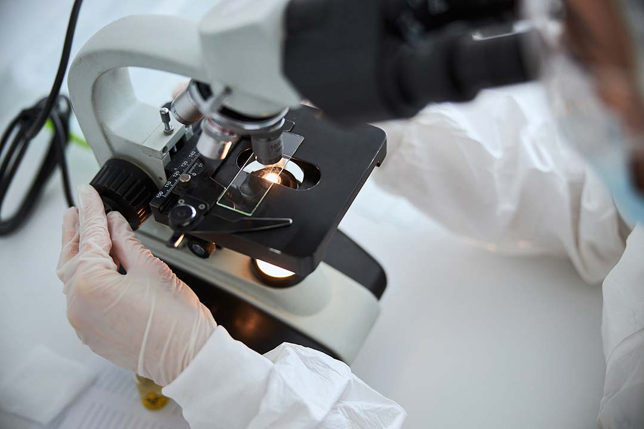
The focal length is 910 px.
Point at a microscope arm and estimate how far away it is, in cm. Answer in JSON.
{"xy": [117, 92], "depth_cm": 63.2}
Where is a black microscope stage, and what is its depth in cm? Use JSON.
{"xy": [301, 205], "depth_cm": 61.2}
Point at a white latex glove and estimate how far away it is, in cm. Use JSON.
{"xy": [128, 301], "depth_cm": 60.2}
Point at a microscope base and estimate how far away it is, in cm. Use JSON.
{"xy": [288, 308], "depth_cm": 67.4}
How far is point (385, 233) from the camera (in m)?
0.834
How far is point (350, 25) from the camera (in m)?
0.478
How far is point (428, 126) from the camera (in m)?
0.748
